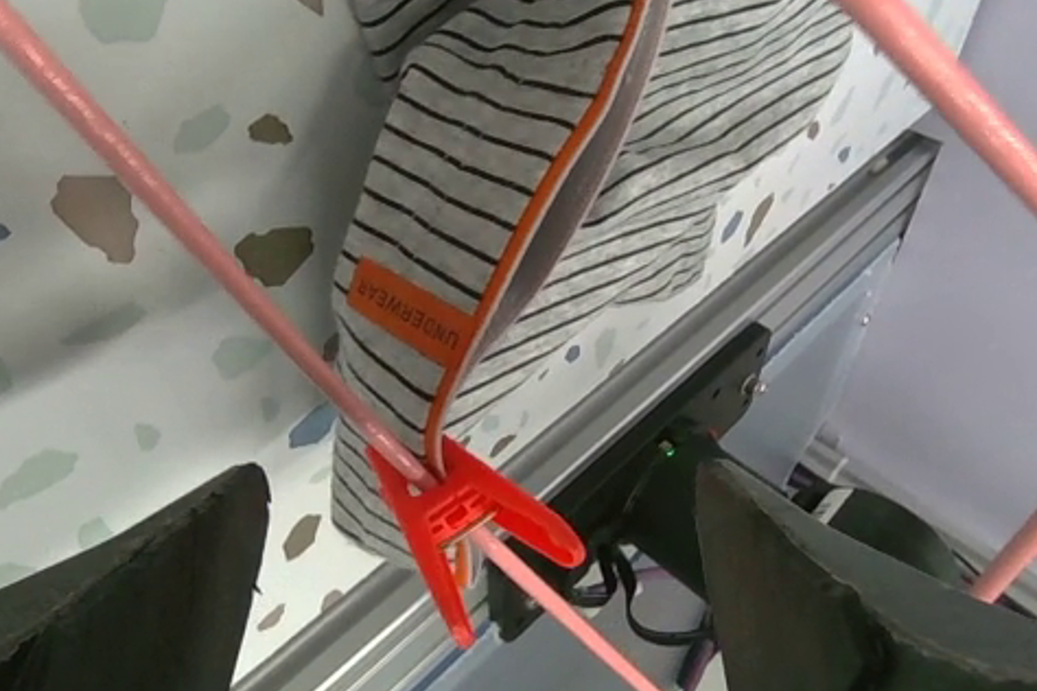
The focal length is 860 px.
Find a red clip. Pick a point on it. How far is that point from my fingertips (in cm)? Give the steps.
Where the fingertips would meet: pixel (482, 469), depth ≈ 14.8 cm
Red clip: pixel (475, 497), depth ≈ 15.7 cm
Ahead = object depth - fingertip depth = 15.7 - 14.8 = 0.9 cm
Right of the fingertips ≈ -0.2 cm
Down from the fingertips ≈ 0.7 cm
Straight-line distance = √(ahead² + right² + down²) = √(0.9² + (-0.2)² + 0.7²) = 1.2 cm
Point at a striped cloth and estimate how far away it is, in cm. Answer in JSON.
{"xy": [596, 38], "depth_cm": 14.3}
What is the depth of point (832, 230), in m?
0.49
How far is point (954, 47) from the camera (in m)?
0.48
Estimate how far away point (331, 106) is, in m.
0.17
